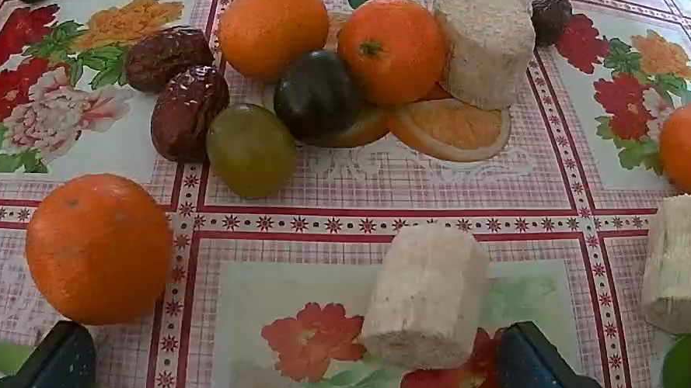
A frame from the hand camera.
Which vertical edge of the frame is not the closest one to the orange at (97, 238), left or right?
[A] left
[B] right

[B] right

In the camera image, the orange at (97, 238) is present on which side of the dark fruit at (317, 102): right or left?
[A] left
[B] right

[A] left

